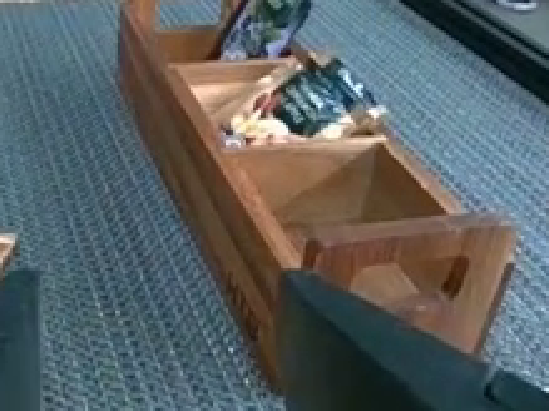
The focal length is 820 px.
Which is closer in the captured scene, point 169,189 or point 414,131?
point 169,189

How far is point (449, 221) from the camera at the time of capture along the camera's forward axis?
0.275 meters

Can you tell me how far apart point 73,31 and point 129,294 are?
26.0cm

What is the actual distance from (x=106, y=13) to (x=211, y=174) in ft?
0.886

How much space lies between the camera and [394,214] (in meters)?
0.337

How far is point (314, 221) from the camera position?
35.6cm

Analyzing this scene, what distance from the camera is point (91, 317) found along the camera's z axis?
0.988 ft

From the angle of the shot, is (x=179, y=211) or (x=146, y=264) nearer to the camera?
(x=146, y=264)

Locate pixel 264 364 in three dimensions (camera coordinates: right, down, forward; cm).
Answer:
(-0.5, 5.5, 29.1)

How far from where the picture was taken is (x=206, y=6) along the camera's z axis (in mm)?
465

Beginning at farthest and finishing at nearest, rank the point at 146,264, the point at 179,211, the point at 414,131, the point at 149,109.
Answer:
the point at 414,131 → the point at 149,109 → the point at 179,211 → the point at 146,264

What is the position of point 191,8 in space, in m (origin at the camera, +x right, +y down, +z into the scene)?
(-0.048, -0.113, 0.462)

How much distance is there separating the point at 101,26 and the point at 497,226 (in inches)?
13.16

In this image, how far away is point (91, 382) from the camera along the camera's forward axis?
0.276 meters

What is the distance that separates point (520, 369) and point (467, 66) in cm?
26.7

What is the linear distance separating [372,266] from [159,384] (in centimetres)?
8.2

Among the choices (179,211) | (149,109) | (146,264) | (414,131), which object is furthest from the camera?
(414,131)

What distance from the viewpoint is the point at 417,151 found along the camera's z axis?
0.444 m

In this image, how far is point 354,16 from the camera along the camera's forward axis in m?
0.597

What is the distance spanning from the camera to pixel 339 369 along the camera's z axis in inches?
3.49

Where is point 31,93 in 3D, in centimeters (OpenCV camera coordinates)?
(-13.6, -6.3, 43.9)

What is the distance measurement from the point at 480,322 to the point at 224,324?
88mm

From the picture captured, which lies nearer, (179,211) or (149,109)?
(179,211)
